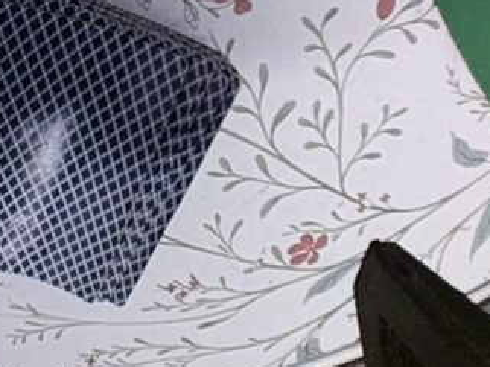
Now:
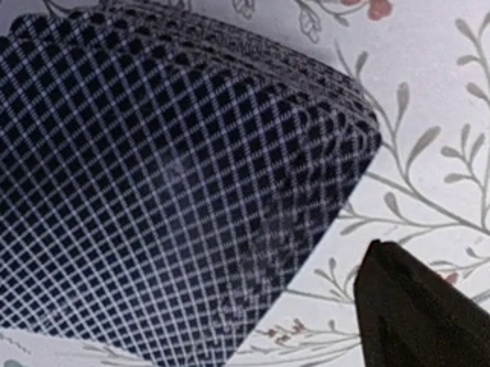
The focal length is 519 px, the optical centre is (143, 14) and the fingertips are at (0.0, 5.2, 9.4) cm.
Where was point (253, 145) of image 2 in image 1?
[148, 86]
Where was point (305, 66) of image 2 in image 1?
[186, 41]
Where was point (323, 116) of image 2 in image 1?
[197, 63]
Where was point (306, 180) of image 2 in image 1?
[187, 112]
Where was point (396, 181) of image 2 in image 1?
[263, 145]
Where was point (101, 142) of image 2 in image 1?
[40, 83]
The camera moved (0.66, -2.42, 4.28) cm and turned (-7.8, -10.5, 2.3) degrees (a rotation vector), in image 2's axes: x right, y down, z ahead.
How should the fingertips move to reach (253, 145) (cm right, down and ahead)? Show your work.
In image 1: (148, 86)
Lens distortion: small
With the camera's turn undone = (148, 86) rotated by (7.8, 10.5, -2.3) degrees = (245, 13)
Parallax in y = 13 - 145 = -132 px
Pixels from centre = 13 - 14 = -1 px
Depth = (focal length * move down - pixels from centre * move ahead) / parallax = (519 * (-2.42) - (-1) * 4.28) / (-132) = (-1255.98 - (-4.28)) / (-132) = -1251.7 / (-132) = 9.5 cm
Right of the camera = (x - centre x) * depth / focal length = (253 - 143) * 9.5 / 519 = 2.0 cm
Down from the camera = (y - centre y) * depth / focal length = (145 - 14) * 9.5 / 519 = 2.4 cm
From the fingertips = (right, down, depth) - fingertips = (2.0, 2.4, 9.5) - (0.0, 5.2, 9.4) = (2.0, -2.8, 0.1) cm
Would the fingertips close on that exact spot? no
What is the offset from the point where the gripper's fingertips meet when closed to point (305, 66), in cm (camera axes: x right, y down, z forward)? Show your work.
In image 1: (186, 41)
Lens distortion: small
With the camera's turn undone = (186, 41) rotated by (7.8, 10.5, -2.3) degrees = (284, -34)
Parallax in y = -34 - 66 = -100 px
Pixels from centre = -34 - 14 = -48 px
Depth = (focal length * move down - pixels from centre * move ahead) / parallax = (519 * (-2.42) - (-48) * 4.28) / (-100) = (-1255.98 - (-205.44)) / (-100) = -1050.54 / (-100) = 10.5 cm
Right of the camera = (x - centre x) * depth / focal length = (305 - 143) * 10.5 / 519 = 3.3 cm
Down from the camera = (y - centre y) * depth / focal length = (66 - 14) * 10.5 / 519 = 1.1 cm
From the fingertips = (right, down, depth) - fingertips = (3.3, 1.1, 10.5) - (0.0, 5.2, 9.4) = (3.3, -4.1, 1.1) cm
Would the fingertips close on that exact spot? no
